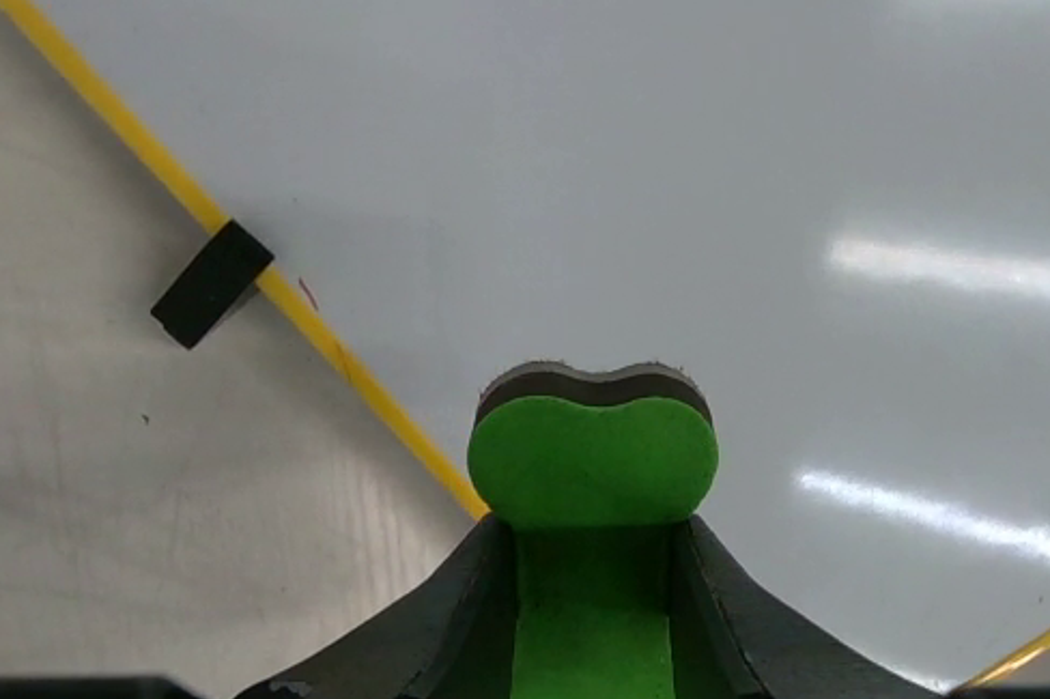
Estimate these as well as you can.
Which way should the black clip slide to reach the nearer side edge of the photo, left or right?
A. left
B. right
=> A
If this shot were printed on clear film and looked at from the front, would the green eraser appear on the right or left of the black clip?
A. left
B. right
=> B
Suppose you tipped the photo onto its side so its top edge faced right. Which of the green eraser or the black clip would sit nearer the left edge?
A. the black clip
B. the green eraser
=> B
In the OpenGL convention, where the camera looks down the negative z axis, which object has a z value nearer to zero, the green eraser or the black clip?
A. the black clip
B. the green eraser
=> B
